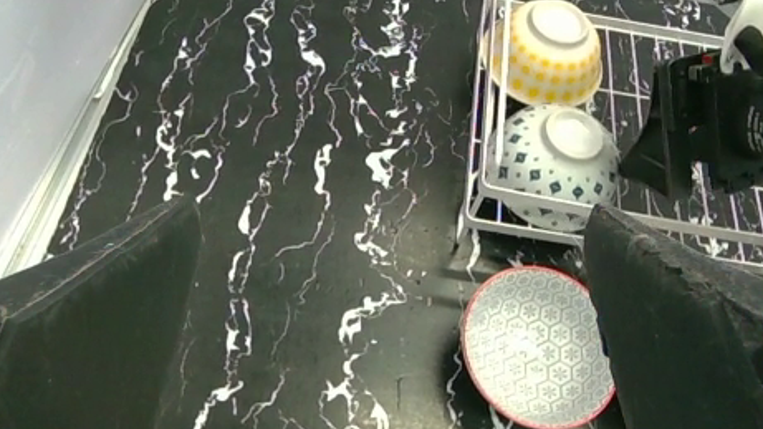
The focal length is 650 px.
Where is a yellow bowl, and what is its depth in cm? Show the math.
Pixel: (555, 43)
Opposite edges: (510, 50), (599, 53)
Apparent size = √((599 − 510)² + (53 − 50)²) = 89 px
Physical size ≈ 8.3 cm
Distance from the camera = focal length × physical size ÷ apparent size = 650 × 8.3 ÷ 89 = 60.6 cm
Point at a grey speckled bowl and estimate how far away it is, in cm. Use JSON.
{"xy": [537, 363], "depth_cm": 48.3}
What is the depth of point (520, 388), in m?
0.47
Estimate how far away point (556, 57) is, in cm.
57.8
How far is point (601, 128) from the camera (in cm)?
52.8
